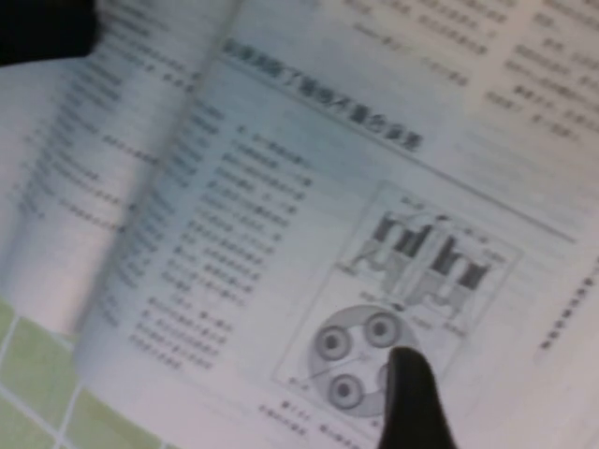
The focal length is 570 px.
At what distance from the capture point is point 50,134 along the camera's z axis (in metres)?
0.238

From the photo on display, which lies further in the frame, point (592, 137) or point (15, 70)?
point (15, 70)

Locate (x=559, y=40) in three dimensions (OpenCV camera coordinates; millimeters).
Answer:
(77, -58, 169)

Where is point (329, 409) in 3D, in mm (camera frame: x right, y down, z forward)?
(11, 58, 192)

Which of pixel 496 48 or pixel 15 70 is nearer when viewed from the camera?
pixel 496 48

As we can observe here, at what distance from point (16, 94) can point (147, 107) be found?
0.066m

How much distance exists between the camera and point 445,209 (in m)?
0.178

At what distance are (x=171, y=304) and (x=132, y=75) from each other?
9.1 cm

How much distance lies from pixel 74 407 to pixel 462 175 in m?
0.193

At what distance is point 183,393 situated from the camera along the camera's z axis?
0.681ft

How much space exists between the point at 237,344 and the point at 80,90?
122 mm

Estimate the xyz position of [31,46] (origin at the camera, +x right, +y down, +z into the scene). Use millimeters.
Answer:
(-100, -72, 215)

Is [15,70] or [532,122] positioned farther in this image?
[15,70]

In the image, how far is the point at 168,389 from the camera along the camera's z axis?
21.0 centimetres

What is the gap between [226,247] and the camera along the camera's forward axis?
0.637 ft

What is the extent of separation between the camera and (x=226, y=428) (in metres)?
0.203

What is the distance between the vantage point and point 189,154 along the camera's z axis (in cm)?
20.5

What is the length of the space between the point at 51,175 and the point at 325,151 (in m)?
0.124

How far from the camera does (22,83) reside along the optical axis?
0.240 meters

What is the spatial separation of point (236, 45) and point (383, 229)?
0.270 feet

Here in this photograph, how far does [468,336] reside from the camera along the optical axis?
180 mm
